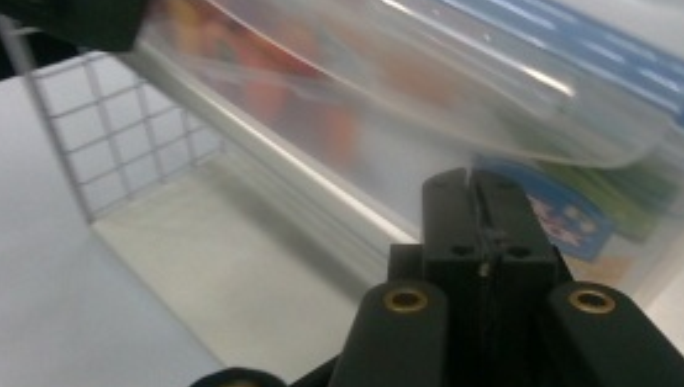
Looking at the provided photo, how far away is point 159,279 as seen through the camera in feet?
1.128

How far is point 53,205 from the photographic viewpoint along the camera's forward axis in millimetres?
399

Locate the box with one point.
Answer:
(581,33)

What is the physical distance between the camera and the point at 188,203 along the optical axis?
38.7cm

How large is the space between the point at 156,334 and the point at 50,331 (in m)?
0.058

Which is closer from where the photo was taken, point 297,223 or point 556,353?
point 556,353

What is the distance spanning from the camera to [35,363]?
317 millimetres

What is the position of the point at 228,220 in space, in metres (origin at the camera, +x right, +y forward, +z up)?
(-0.075, 0.378, -0.018)

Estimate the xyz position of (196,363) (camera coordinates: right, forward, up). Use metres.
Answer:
(-0.081, 0.319, -0.097)

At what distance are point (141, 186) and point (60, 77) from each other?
16.7cm

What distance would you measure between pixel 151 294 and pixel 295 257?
8.9cm

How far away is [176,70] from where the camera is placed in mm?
171

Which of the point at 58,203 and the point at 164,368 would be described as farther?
the point at 58,203

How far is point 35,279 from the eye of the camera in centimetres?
35.6

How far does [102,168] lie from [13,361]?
157 mm

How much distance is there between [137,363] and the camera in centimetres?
31.8

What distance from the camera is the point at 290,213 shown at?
0.385 metres

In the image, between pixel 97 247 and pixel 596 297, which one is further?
pixel 97 247
